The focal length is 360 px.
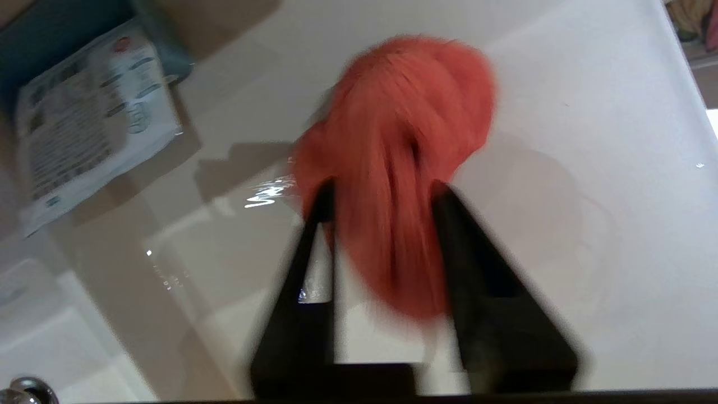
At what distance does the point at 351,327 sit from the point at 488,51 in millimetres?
211

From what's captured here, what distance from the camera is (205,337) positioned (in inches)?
11.38

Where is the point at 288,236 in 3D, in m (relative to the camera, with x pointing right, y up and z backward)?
(-0.053, -0.024, -0.264)

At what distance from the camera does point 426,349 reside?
0.268m

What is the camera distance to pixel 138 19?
206 mm

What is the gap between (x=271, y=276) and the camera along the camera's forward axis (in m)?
0.272

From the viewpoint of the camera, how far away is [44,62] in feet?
0.698

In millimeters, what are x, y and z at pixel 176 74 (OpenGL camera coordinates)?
(-122, 85, -236)

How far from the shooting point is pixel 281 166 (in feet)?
0.833

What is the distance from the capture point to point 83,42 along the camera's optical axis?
0.213 m

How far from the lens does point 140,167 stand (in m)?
0.265
